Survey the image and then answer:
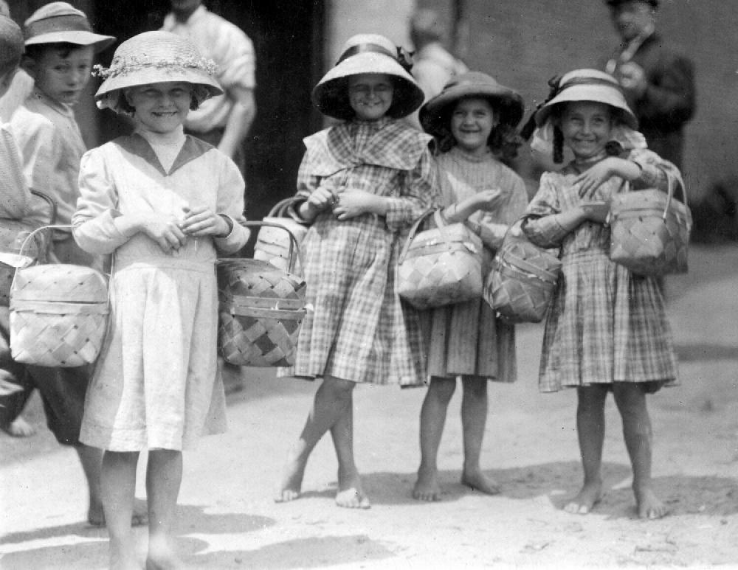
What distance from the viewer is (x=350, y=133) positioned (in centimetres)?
459

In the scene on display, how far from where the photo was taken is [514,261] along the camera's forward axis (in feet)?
13.8

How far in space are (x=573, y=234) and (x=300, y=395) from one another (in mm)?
2513

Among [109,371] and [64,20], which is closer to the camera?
[109,371]

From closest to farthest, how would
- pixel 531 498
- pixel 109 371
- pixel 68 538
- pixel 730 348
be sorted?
1. pixel 109 371
2. pixel 68 538
3. pixel 531 498
4. pixel 730 348

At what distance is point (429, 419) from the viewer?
184 inches

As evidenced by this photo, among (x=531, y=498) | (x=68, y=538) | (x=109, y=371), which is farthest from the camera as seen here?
(x=531, y=498)

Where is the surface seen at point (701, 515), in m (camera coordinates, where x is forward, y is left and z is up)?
(4.23, -1.29, -0.89)

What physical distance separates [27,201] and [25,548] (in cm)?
120

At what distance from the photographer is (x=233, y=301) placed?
3.46m

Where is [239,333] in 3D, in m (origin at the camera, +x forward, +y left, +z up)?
(3.43, 0.41, -0.15)

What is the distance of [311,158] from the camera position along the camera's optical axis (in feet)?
15.1

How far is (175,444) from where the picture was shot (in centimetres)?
330

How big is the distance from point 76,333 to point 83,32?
1.51 meters

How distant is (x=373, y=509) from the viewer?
14.4 ft

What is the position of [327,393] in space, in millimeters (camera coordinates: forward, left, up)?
(4504, 172, -448)

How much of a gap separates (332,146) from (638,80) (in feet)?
7.08

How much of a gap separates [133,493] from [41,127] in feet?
4.59

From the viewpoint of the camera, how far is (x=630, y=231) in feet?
13.2

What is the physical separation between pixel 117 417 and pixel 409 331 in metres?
1.54

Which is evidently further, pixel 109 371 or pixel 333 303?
pixel 333 303

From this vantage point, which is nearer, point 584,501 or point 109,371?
point 109,371

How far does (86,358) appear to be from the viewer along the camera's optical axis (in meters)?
3.21
